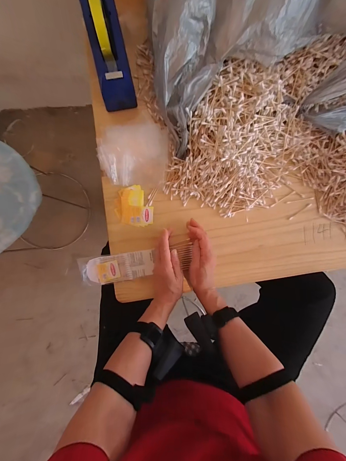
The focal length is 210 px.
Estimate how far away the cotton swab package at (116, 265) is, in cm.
47.4
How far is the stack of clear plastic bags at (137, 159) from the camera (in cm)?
47.2
